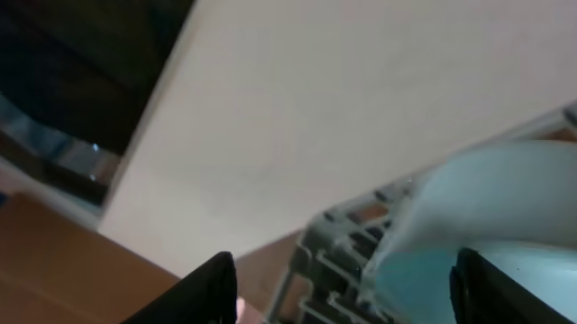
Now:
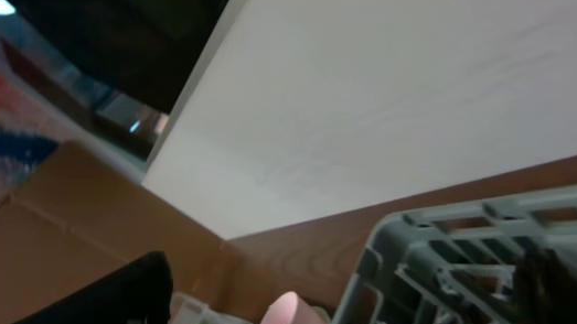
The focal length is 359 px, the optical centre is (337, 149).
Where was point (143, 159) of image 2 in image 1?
[99, 205]
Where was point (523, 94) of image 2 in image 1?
[409, 109]
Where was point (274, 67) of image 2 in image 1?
[216, 103]
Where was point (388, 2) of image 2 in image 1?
[298, 45]
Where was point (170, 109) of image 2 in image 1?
[123, 152]
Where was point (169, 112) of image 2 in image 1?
[122, 155]
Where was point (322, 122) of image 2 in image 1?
[262, 148]
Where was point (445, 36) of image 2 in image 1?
[343, 69]
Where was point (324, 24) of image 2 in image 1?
[252, 65]
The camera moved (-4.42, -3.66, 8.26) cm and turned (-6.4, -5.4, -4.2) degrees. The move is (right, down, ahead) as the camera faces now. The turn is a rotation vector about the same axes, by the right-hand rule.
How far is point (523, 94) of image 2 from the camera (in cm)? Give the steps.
Match in image 1: (409, 109)
Lens distortion: small
With the camera's turn undone = (409, 109) rotated by (6.4, 5.4, 4.2) degrees = (451, 73)
Shift in x = 451 - 523 = -72 px
Pixels from centre = 451 - 337 = 114 px
Depth = (focal length · move right - pixels from centre · move ahead) / shift = (359 · (-4.42) - 114 · 8.26) / (-72) = (-1586.78 - 941.64) / (-72) = -2528.42 / (-72) = 35.1 cm
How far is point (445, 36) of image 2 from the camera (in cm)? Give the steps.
Match in image 1: (343, 69)
Lens distortion: small
With the camera's turn undone = (343, 69) rotated by (6.4, 5.4, 4.2) degrees = (385, 27)
Shift in x = 385 - 445 = -60 px
Pixels from centre = 385 - 337 = 48 px
Depth = (focal length · move right - pixels from centre · move ahead) / shift = (359 · (-4.42) - 48 · 8.26) / (-60) = (-1586.78 - 396.48) / (-60) = -1983.26 / (-60) = 33.1 cm
